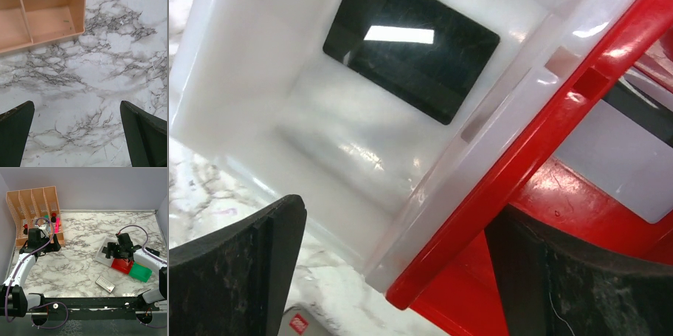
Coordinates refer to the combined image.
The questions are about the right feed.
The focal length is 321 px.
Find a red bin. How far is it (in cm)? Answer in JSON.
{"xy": [561, 122], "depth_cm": 9.4}
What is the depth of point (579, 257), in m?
0.074
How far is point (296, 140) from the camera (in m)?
0.208
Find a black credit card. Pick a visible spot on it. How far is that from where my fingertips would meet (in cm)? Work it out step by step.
Where the fingertips would meet: pixel (391, 201), depth: about 14.9 cm
Black credit card: pixel (411, 49), depth: about 17.4 cm
Ahead = object depth - fingertip depth = 17.4 - 14.9 = 2.5 cm
Right of the fingertips: about 1.0 cm
Down from the fingertips: about -7.9 cm
Total distance = sqrt(ahead^2 + right^2 + down^2) = sqrt(2.5^2 + 1.0^2 + (-7.9)^2) = 8.3 cm
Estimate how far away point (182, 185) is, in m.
0.247
